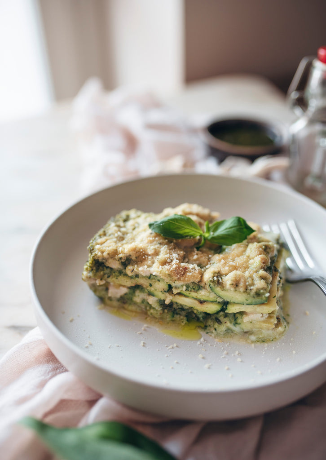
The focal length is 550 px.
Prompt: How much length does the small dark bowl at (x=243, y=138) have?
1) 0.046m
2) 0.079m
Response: 2

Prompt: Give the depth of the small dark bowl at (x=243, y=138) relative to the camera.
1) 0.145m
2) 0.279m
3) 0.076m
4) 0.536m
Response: 4

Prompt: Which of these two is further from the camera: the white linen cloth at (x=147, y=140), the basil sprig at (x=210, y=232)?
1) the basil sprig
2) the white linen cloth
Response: 2

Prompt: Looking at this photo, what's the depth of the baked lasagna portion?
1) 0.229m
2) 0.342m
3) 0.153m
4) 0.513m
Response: 2

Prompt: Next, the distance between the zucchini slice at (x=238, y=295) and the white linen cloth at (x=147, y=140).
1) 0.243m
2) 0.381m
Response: 1

